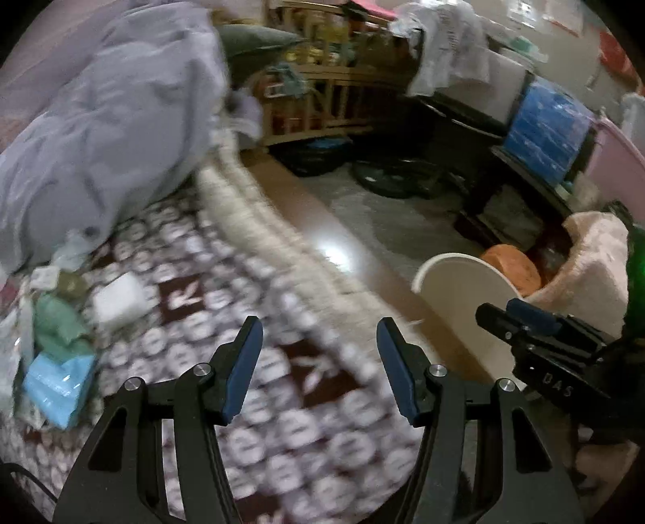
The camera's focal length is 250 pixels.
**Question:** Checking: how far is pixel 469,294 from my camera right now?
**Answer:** 43.6 cm

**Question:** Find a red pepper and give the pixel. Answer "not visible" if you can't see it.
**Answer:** not visible

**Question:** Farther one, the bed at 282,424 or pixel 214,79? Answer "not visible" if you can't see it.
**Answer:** pixel 214,79

